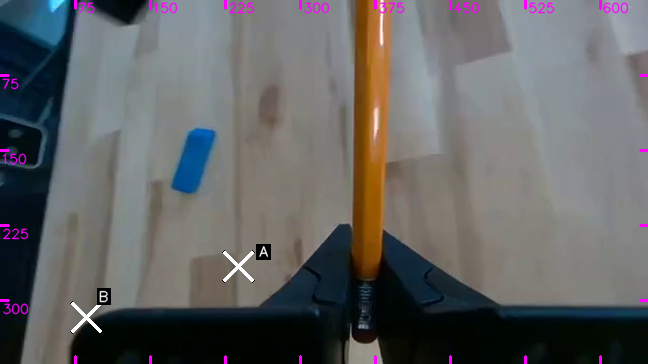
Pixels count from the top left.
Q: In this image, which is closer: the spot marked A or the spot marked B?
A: the spot marked A
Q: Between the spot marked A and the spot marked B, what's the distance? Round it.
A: roughly 0.15 metres
